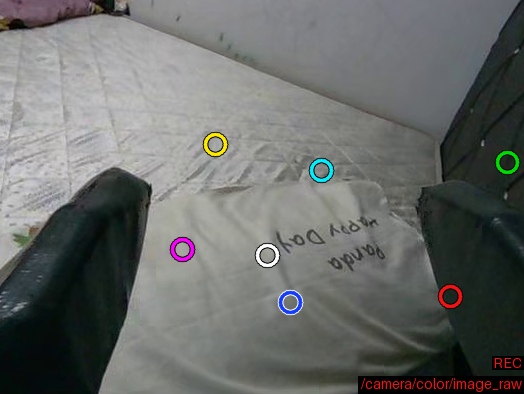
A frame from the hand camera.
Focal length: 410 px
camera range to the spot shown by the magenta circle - 41 cm
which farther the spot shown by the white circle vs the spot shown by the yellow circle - the spot shown by the yellow circle
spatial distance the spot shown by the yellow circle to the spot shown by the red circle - 87 cm
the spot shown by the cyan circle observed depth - 97 cm
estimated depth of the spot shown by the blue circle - 40 cm
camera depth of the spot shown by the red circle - 9 cm
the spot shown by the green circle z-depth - 70 cm
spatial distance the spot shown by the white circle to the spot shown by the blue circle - 5 cm
